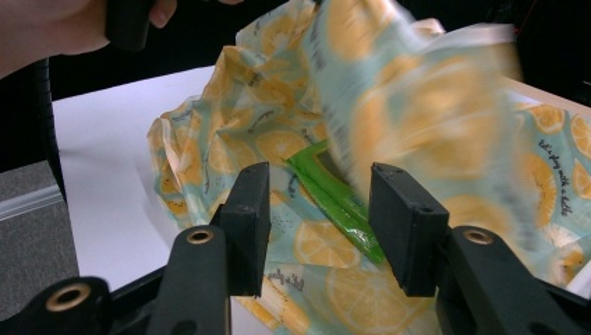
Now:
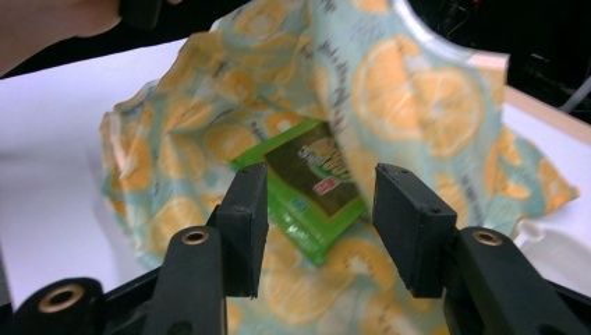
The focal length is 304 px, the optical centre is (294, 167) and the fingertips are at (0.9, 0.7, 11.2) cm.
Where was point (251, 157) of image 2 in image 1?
[305, 157]
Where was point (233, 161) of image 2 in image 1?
[287, 161]
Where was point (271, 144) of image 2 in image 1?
[320, 146]
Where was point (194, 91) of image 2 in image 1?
[235, 99]
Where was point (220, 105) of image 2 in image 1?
[261, 108]
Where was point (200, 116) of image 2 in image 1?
[243, 118]
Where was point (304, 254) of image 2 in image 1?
[361, 252]
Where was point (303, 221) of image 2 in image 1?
[360, 217]
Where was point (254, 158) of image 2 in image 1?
[308, 158]
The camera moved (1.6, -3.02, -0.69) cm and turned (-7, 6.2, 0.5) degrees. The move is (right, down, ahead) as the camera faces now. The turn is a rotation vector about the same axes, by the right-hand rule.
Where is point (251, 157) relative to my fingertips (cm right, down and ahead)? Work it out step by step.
Same point in image 1: (305, 157)
Lens distortion: small
With the camera's turn undone = (305, 157) rotated by (7, -6.2, -0.5) degrees = (272, 119)
Disparity in y = 119 - 157 = -38 px
Pixels from centre = 119 - 167 = -48 px
Depth = (focal length * move down - pixels from centre * move ahead) / disparity = (304 * (-3.02) - (-48) * (-0.69)) / (-38) = (-918.08 - 33.12) / (-38) = -951.2 / (-38) = 25.0 cm
Right of the camera = (x - centre x) * depth / focal length = (251 - 294) * 25.0 / 304 = -3.5 cm
Down from the camera = (y - centre y) * depth / focal length = (157 - 167) * 25.0 / 304 = -0.8 cm
Offset = (right, down, depth) - fingertips = (-3.5, -0.8, 25.0) - (0.9, 0.7, 11.2) = (-4.4, -1.5, 13.8) cm
Is that point where the fingertips would close? no
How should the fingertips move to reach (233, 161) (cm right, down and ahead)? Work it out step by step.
Same point in image 1: (287, 161)
Lens distortion: small
With the camera's turn undone = (287, 161) rotated by (7, -6.2, -0.5) degrees = (253, 124)
Disparity in y = 124 - 161 = -37 px
Pixels from centre = 124 - 167 = -43 px
Depth = (focal length * move down - pixels from centre * move ahead) / disparity = (304 * (-3.02) - (-43) * (-0.69)) / (-37) = (-918.08 - 29.67) / (-37) = -947.75 / (-37) = 25.6 cm
Right of the camera = (x - centre x) * depth / focal length = (233 - 294) * 25.6 / 304 = -5.1 cm
Down from the camera = (y - centre y) * depth / focal length = (161 - 167) * 25.6 / 304 = -0.5 cm
Offset = (right, down, depth) - fingertips = (-5.1, -0.5, 25.6) - (0.9, 0.7, 11.2) = (-6.0, -1.2, 14.4) cm
Is that point where the fingertips would close? no
